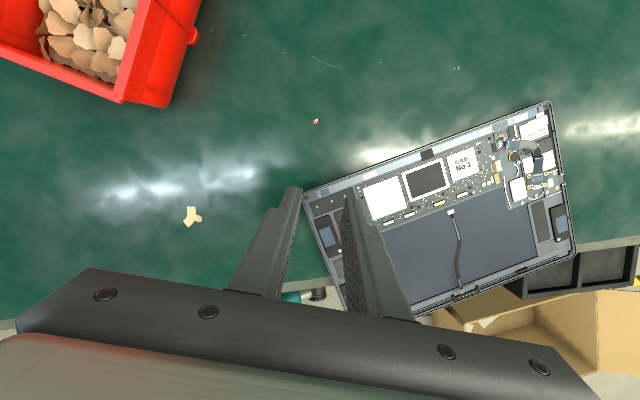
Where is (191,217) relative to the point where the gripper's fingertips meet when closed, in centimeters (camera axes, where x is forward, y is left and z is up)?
(6.0, 12.1, -1.1)

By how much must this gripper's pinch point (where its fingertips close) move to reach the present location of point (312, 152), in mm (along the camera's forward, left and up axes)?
(59, 8, 50)

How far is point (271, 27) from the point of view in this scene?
24.4cm

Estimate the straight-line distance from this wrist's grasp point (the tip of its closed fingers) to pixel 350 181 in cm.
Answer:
7.2

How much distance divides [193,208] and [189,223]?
0.050 feet

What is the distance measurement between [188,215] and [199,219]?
0.01m

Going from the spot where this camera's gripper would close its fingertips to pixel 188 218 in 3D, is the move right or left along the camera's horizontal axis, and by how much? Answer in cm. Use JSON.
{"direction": "left", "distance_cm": 12.4}

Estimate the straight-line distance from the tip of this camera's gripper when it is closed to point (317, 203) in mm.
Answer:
64

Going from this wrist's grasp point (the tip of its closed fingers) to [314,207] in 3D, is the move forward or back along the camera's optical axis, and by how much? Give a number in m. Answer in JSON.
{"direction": "forward", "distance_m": 0.064}

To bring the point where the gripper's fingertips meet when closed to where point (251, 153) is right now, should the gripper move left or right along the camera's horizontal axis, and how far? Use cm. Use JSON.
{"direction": "left", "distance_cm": 6.4}

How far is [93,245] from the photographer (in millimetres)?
266

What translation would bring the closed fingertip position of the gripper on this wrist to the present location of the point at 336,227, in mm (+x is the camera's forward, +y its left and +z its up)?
(70, -15, -21)

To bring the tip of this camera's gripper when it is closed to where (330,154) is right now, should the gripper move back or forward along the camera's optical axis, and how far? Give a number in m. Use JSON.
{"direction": "forward", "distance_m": 0.061}

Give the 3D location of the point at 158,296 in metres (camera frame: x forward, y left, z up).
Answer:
(0.070, 0.039, -0.023)

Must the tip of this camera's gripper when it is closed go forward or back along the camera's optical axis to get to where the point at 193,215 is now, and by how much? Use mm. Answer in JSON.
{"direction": "forward", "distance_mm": 60}

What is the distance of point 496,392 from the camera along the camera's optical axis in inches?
2.46

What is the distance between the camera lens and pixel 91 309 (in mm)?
62

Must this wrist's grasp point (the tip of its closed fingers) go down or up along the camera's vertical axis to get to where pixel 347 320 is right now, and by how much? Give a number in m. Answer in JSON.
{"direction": "down", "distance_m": 0.026}

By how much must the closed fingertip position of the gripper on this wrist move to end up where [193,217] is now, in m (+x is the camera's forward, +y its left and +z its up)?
(0.061, 0.120, -0.011)
